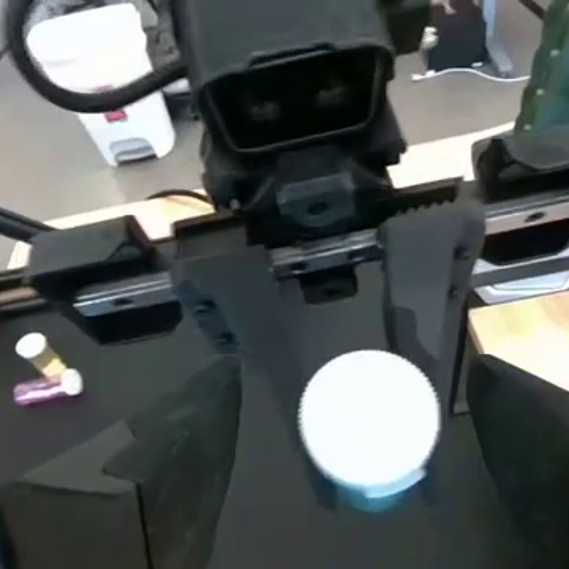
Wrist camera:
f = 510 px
What distance lies between the cap at (369,418) and the tips of the gripper in inches?

Looks like 0.4 in.

